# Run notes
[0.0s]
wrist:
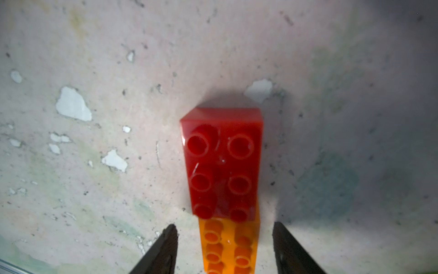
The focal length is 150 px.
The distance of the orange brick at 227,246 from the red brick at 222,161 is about 5.2 centimeters.
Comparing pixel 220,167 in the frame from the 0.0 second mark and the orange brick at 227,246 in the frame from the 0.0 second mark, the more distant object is the orange brick at 227,246 in the frame from the 0.0 second mark.
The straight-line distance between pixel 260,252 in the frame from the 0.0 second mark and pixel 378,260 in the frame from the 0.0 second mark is 7.4 centimeters.
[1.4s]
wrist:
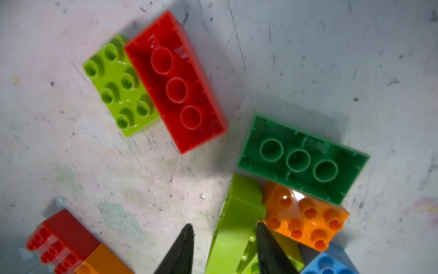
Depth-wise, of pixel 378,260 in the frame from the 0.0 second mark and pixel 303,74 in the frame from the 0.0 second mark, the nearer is pixel 303,74 in the frame from the 0.0 second mark.
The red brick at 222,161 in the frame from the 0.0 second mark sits 6.4 centimeters from the camera.
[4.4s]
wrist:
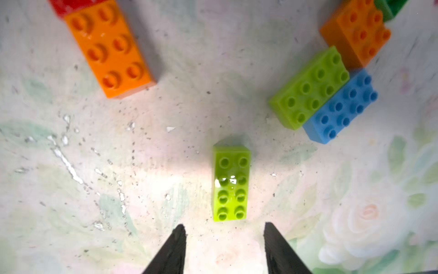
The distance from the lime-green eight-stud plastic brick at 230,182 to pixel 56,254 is 17.2 centimeters.
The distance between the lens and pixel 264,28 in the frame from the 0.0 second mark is 6.1 centimeters.
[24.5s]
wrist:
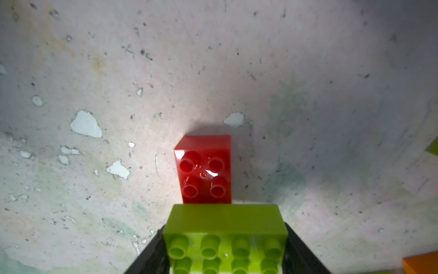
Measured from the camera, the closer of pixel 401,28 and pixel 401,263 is pixel 401,28.
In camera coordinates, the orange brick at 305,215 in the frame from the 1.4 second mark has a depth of 9.4 centimeters.
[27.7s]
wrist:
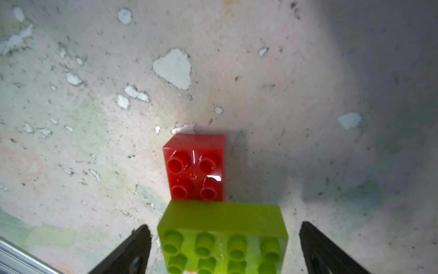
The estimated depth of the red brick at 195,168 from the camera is 8.4 centimeters.
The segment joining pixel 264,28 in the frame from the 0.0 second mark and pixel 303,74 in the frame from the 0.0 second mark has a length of 2.3 centimeters.
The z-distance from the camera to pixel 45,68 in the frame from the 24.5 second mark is 9.5 centimeters.
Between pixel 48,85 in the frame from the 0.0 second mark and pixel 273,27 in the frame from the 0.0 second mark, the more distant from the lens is pixel 48,85 in the frame from the 0.0 second mark.
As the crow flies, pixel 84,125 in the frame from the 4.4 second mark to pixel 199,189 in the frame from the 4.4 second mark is 10.9 centimeters.
